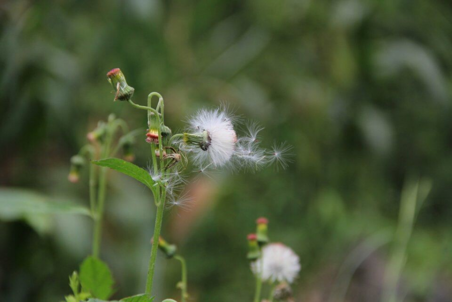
what is distance between the green flower bud near (x=120, y=85) and the green leaf near (x=127, y=170)
(in mm) Tell me briefly.
Best guess: 33 mm.
So is the dandelion-like seedhead near (x=227, y=143) further from the camera than 500 mm, would you say? True or false?
false
How far is the green flower bud near (x=120, y=85) from me, looking through this camera in mm? Tell me briefly.
304 mm, roughly.
What's the depth of pixel (x=248, y=162) in this frame in mm? Tell me briefly.
Close to 322 mm.
Give me the depth of the green leaf near (x=127, y=170). (in mm) Tell me briefly.
Close to 295 mm.
Along the viewing direction, how far away is the white feathery seed near (x=216, y=136) in mm? Tell me briefly.
Roughly 322 mm from the viewpoint.
what is distance of pixel (x=155, y=129) to the camera
(in mm) Tell me briefly.
About 307 mm from the camera.
Distance of pixel (x=124, y=95) from the lens in mm? Tell me briefly.
Looks like 302 mm.
